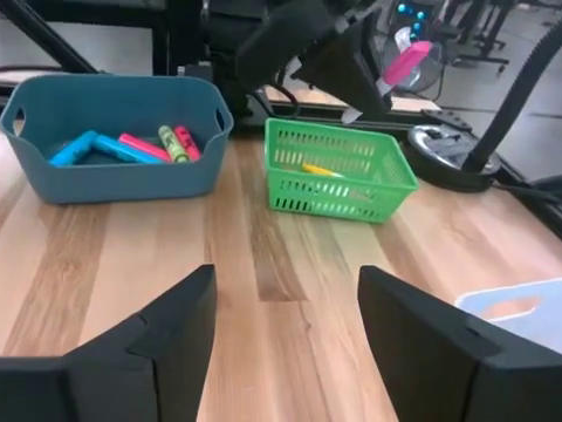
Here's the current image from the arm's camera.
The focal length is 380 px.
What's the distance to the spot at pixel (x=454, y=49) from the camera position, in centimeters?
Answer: 411.1 cm
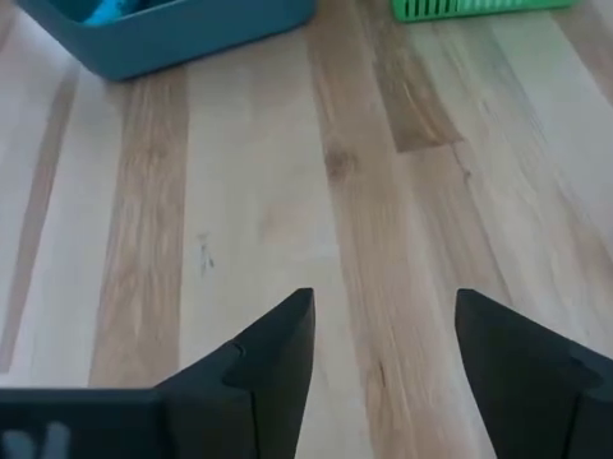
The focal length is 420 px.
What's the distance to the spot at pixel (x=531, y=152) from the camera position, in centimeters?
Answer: 22.4 cm
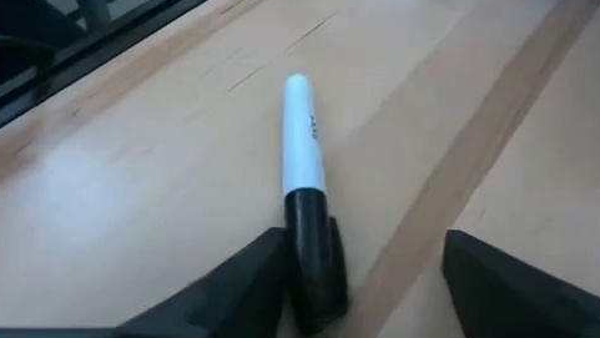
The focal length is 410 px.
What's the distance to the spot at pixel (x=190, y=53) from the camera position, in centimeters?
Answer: 12.5 cm
